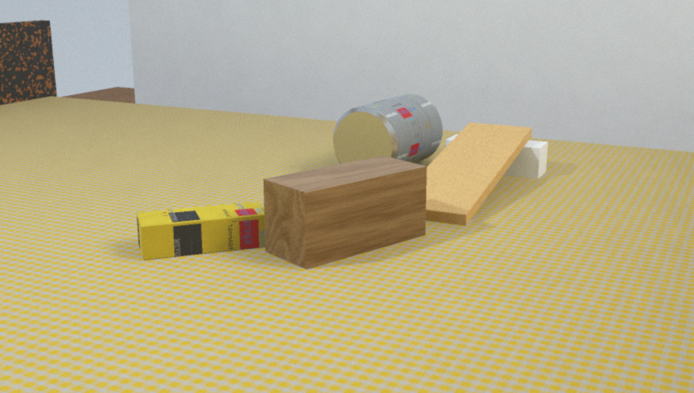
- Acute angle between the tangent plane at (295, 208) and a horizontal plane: 90 degrees
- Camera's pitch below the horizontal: 15 degrees
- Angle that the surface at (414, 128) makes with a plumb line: 21 degrees
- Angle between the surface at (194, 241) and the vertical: 0 degrees
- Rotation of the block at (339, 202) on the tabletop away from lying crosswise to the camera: 40 degrees
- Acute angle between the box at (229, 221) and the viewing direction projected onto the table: 71 degrees
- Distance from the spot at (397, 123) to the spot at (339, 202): 23.7 centimeters
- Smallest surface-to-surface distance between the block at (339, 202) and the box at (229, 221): 0.7 centimeters
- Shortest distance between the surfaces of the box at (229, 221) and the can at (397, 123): 18.8 centimeters
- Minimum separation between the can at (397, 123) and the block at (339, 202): 12.0 centimeters
